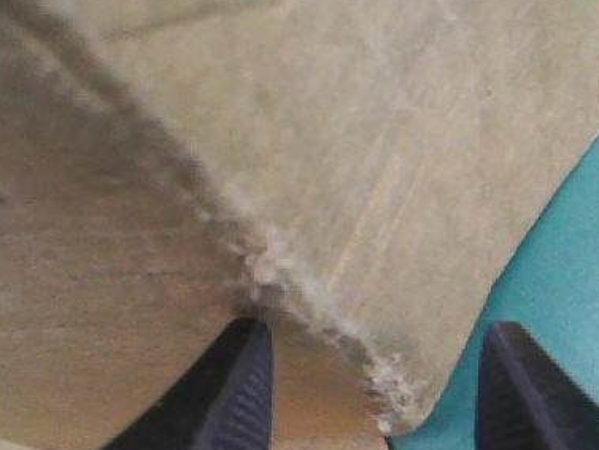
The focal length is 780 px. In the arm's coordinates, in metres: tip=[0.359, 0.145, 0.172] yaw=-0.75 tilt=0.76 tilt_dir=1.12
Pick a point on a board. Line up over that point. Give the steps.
Board: pixel (336, 62)
Going straight down, the gripper lands at: (464, 414)
Error right in the picture ≈ 0.003 m
Error up in the picture ≈ 0.038 m
Picture right, in the arm's axes = (cos(yaw), sin(yaw)) = (cos(-0.75), sin(-0.75)) = (0.732, -0.682)
Picture up, in the arm's axes = (-sin(yaw), cos(yaw)) = (0.682, 0.732)
Move = error right * picture right + error up * picture up = 0.003 * (0.732, -0.682) + 0.038 * (0.682, 0.732) = (0.028, 0.026) m
Target = tip + move = (0.359, 0.145) + (0.028, 0.026) = (0.387, 0.171) m
Length of the move = sqrt(0.028^2 + 0.026^2) = 0.038 m
Already lined up (within 0.02 m)? 0.038 >= 0.02, so no
